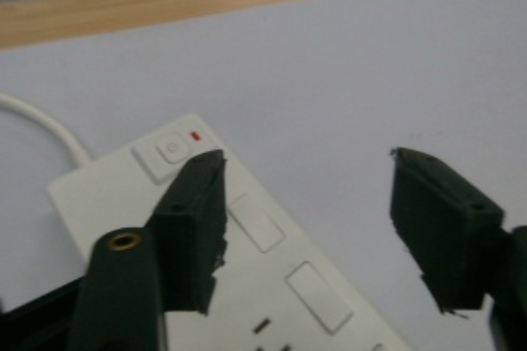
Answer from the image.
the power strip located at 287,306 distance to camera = 15 cm
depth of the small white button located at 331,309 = 15 cm
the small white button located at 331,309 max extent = 3 cm
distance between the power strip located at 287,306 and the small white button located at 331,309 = 2 cm
